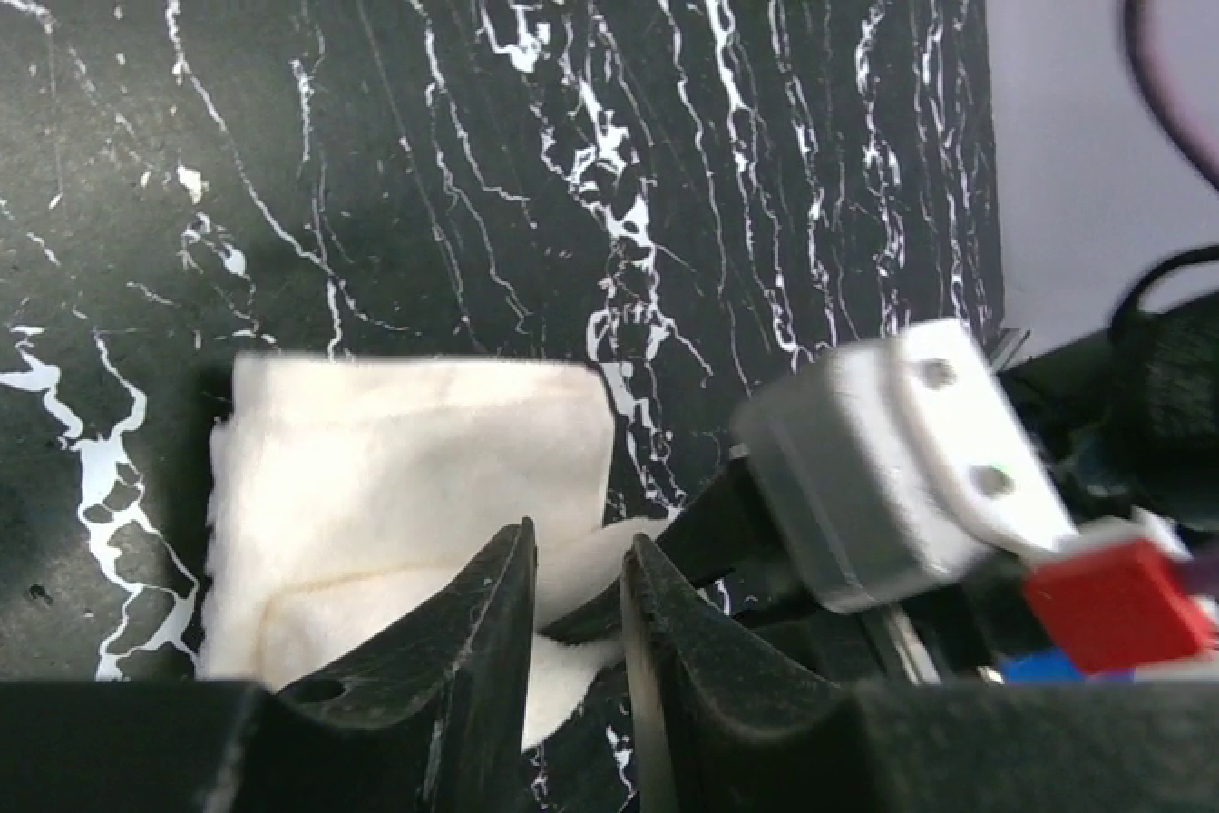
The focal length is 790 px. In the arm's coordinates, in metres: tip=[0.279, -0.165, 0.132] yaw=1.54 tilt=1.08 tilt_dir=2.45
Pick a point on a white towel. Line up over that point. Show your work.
White towel: pixel (387, 458)
Spot straight below the gripper: (310, 487)
Offset right in the picture ≈ 0.026 m
Offset up in the picture ≈ 0.006 m
Picture right, in the arm's axes = (cos(yaw), sin(yaw)) = (cos(1.54), sin(1.54)) = (0.031, 1.000)
Picture up, in the arm's axes = (-sin(yaw), cos(yaw)) = (-1.000, 0.031)
Move = offset right × picture right + offset up × picture up = 0.026 × (0.031, 1.000) + 0.006 × (-1.000, 0.031) = (-0.005, 0.026) m
Goal = tip + move = (0.279, -0.165) + (-0.005, 0.026) = (0.274, -0.139) m
Length of the move = √((-0.005)² + 0.026²) = 0.026 m
Lined up before moving (within 0.02 m)? 0.026 ≥ 0.02, so no
